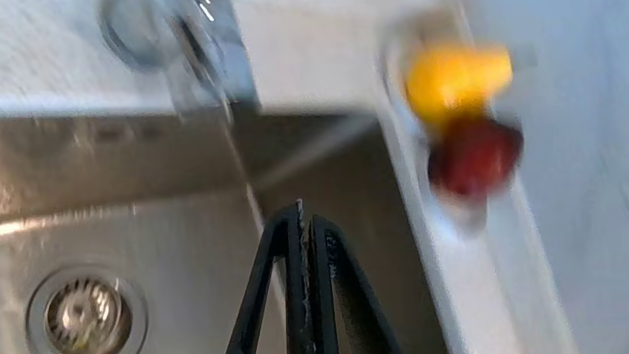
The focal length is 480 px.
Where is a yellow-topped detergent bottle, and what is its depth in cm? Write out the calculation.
Pixel: (458, 74)
Edge pixels: (442, 45), (476, 113)
Size in pixels = sqrt((476 - 442)**2 + (113 - 45)**2) = 76 px
True size ~ 7.3 cm
Depth = focal length * true size / size in pixels = 480 * 7.3 / 76 = 46.1 cm
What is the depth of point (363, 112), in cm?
46.3
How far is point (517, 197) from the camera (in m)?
0.495
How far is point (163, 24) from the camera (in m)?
0.258
